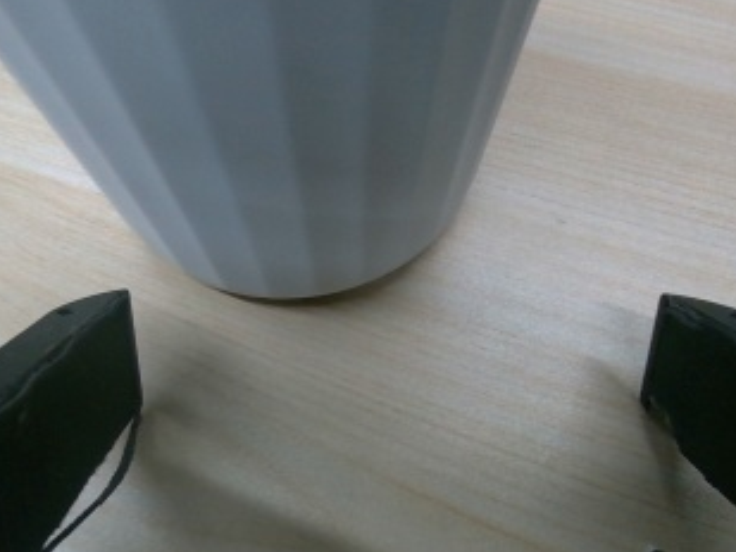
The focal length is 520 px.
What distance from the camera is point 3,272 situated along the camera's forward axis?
0.359ft

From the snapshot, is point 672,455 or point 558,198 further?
point 558,198

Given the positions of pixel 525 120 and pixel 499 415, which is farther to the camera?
pixel 525 120

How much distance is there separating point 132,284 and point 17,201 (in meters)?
0.039

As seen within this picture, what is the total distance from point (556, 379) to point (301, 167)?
0.222 ft

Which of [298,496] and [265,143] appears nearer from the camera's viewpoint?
[265,143]

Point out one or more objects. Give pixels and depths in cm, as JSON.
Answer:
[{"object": "mug", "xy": [256, 120], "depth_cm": 5.6}]

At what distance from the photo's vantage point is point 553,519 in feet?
0.300

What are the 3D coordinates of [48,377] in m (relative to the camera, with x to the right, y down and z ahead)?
(-0.038, 0.012, 0.059)

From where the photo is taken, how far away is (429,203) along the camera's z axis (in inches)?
3.42

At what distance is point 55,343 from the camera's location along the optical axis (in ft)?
0.206

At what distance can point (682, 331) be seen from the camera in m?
0.078

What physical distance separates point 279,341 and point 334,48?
0.219ft

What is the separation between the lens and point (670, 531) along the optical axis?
9.1 centimetres

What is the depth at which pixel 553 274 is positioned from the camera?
113mm

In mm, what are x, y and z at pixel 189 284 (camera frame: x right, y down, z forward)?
(-38, 2, 109)

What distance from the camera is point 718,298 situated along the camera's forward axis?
0.111 m

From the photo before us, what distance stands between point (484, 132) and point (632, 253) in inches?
2.09
